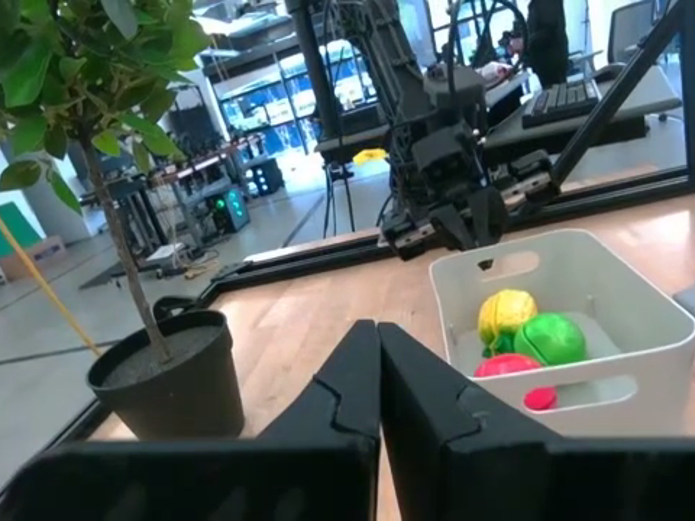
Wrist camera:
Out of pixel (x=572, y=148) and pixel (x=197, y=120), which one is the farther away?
Pixel (x=197, y=120) is further away.
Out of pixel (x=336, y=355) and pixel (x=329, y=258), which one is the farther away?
Pixel (x=329, y=258) is further away.
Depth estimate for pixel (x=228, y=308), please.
That's 71.4 cm.
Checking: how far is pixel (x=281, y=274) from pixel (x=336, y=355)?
I get 68.3 cm.
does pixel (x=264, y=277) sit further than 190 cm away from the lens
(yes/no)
no
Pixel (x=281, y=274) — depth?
Maybe 76.2 cm.
